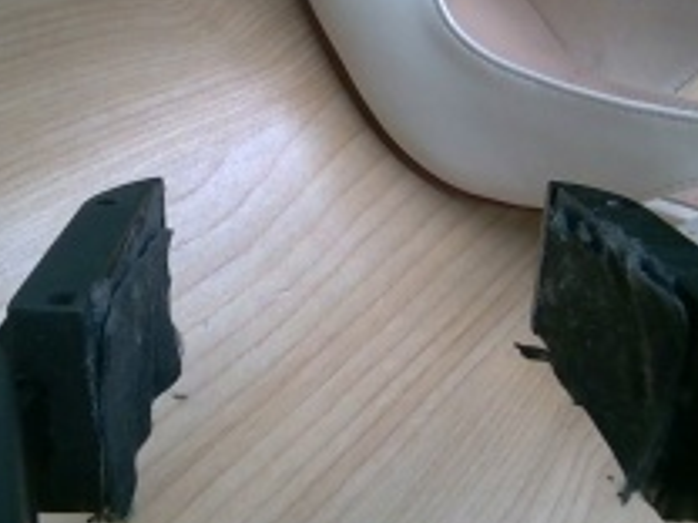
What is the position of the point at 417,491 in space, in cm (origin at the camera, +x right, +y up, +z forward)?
(1.5, -5.1, 16.7)

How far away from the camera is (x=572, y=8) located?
0.215 metres

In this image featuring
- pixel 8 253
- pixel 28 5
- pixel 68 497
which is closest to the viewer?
pixel 68 497

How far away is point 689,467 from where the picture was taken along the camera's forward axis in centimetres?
8.1

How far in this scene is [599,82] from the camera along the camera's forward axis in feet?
0.704

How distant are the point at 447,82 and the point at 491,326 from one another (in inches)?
2.51

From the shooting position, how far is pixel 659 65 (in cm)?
20.7

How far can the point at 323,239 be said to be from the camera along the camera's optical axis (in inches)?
7.07

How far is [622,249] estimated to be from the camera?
0.288 ft

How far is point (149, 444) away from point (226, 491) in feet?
0.061

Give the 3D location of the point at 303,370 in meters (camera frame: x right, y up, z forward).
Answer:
(-0.011, -0.024, 0.165)

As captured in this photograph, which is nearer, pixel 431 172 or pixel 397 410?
pixel 397 410

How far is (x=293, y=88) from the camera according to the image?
0.192 m

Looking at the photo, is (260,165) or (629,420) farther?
(260,165)

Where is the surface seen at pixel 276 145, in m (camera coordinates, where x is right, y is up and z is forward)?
(-0.019, 0.030, 0.184)

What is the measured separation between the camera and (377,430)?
168mm

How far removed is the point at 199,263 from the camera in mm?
163

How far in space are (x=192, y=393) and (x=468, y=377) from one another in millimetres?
69

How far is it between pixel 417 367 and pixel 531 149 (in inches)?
2.30

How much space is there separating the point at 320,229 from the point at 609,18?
105 millimetres

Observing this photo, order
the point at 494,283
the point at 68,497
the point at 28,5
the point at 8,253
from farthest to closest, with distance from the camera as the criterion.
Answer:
the point at 494,283 > the point at 28,5 > the point at 8,253 > the point at 68,497

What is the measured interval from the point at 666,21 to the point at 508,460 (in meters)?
0.123

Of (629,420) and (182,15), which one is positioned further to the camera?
(182,15)
